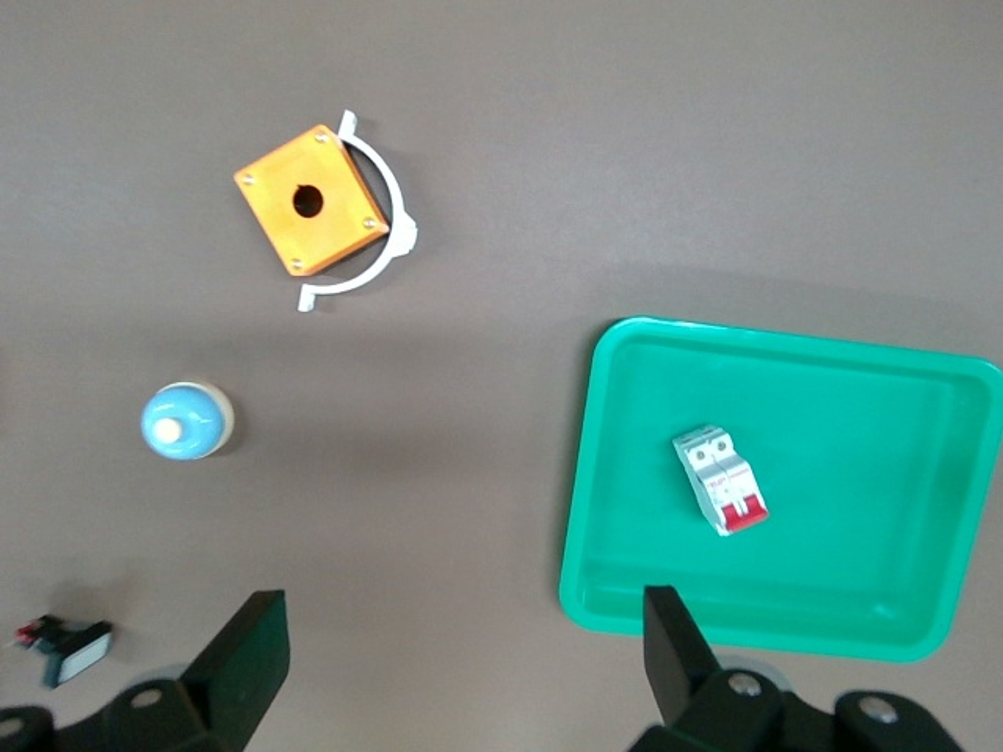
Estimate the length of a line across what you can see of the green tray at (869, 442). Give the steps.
Physical size ≈ 26.3 cm
Edges: (763, 648), (802, 337)
Size in the image = √((802 - 763)² + (648 - 337)²) = 313 px
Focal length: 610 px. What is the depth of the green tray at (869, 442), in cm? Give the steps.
Distance from the camera = focal length × physical size / size in the image = 610 × 26.3 / 313 = 51.3 cm
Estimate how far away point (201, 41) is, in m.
0.44
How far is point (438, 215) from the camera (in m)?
0.47
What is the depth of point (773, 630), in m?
0.51
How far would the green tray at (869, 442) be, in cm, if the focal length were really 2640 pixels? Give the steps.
Distance from the camera = focal length × physical size / size in the image = 2640 × 26.3 / 313 = 221.8 cm
